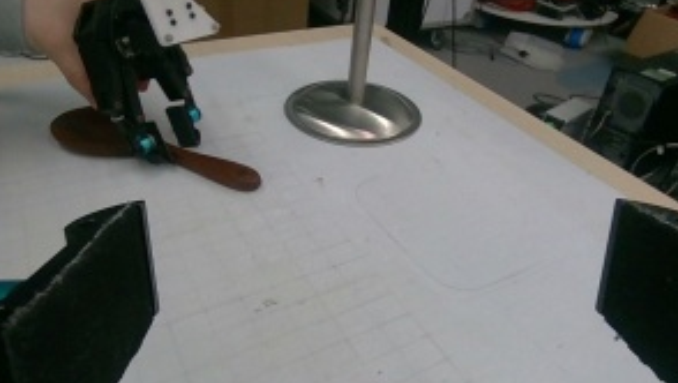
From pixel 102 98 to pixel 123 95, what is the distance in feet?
0.052

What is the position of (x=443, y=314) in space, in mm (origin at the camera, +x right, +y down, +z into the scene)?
(69, 81, 329)

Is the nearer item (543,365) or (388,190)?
(543,365)

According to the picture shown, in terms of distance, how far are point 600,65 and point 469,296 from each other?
2779 millimetres

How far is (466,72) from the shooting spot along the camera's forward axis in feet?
8.175

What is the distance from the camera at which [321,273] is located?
1.149ft

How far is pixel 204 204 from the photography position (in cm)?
40.1

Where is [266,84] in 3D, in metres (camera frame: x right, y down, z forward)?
(-0.087, -0.127, 0.597)

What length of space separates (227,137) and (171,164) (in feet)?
0.219

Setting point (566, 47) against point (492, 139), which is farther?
point (566, 47)

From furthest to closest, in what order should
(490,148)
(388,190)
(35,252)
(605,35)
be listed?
(605,35)
(490,148)
(388,190)
(35,252)

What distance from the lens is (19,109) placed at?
1.653 ft

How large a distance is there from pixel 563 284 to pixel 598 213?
10.8 centimetres

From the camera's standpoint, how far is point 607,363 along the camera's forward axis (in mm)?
309

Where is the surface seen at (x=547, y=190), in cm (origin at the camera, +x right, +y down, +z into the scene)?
(18.8, -0.1, 45.8)

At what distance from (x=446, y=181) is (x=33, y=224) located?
1.112 ft

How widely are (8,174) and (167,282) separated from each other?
0.654 ft

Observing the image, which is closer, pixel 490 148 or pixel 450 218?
pixel 450 218

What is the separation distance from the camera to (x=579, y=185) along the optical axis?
0.470 metres

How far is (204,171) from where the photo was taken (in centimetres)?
42.9

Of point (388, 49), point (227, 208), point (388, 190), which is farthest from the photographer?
point (388, 49)

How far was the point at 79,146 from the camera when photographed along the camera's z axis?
0.446m

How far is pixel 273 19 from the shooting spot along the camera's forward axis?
2.042 meters
